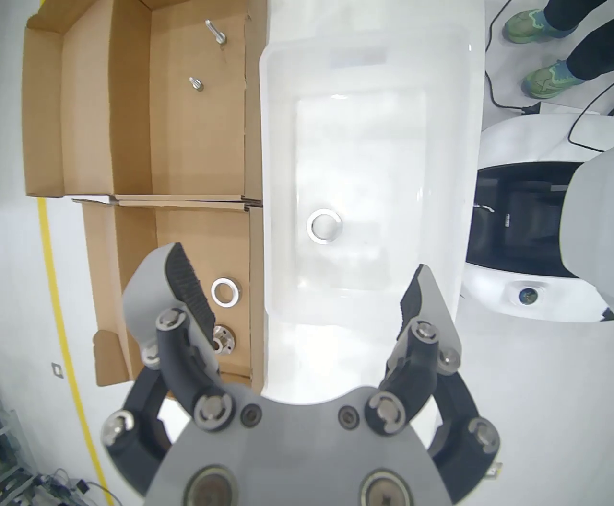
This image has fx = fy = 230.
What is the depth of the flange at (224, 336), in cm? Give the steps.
Physical size ≈ 4.8 cm
Endpoints: (224, 326), (224, 353)
Size in the image = 353 − 326 = 27 px
Distance from the camera = focal length × physical size / size in the image = 230 × 4.8 / 27 = 40.9 cm
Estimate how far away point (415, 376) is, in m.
0.068
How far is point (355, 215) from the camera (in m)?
0.324
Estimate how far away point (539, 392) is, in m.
0.969
